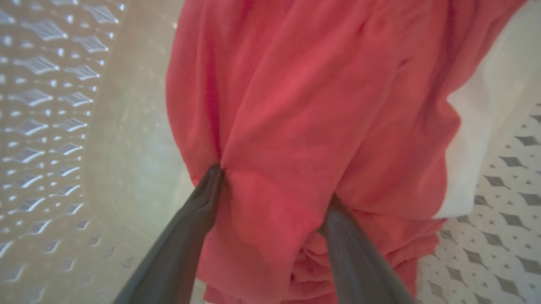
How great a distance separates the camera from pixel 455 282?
0.319 feet

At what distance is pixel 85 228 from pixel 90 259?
1.7cm

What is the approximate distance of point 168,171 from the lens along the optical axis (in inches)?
4.16

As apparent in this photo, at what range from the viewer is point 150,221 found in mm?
111

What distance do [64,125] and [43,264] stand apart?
6.5 cm

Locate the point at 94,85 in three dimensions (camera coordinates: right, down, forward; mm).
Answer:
(-70, -24, 81)

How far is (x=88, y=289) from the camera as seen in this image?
9.9cm

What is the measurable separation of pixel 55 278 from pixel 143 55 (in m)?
0.110

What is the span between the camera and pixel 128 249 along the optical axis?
4.42 inches

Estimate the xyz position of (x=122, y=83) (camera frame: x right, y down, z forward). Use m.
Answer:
(-0.063, -0.027, 0.087)

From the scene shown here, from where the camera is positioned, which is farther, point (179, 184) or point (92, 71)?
point (179, 184)

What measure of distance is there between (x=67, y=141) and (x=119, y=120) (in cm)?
2.1

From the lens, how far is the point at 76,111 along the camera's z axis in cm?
8.1

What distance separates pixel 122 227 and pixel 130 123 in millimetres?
58

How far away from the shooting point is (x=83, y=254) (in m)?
0.100

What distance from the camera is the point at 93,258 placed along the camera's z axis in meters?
0.103

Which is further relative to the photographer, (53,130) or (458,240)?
(458,240)

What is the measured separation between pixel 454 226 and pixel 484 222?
0.047 feet

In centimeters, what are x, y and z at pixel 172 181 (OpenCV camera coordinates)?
(-5.1, 1.9, 10.8)

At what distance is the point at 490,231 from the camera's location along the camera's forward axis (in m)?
0.094
